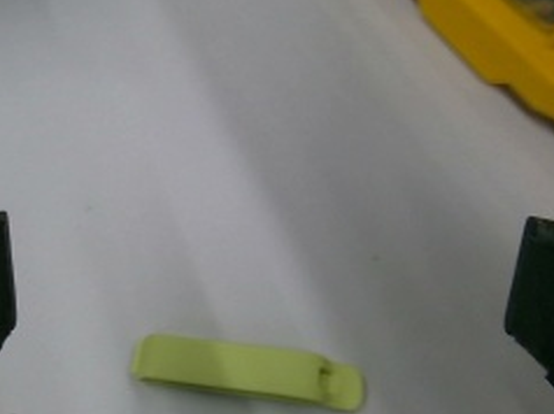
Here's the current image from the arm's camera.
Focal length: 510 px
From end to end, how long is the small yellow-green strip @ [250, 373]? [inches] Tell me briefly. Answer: The longest visible dimension of the small yellow-green strip @ [250, 373] is 2.7 inches.
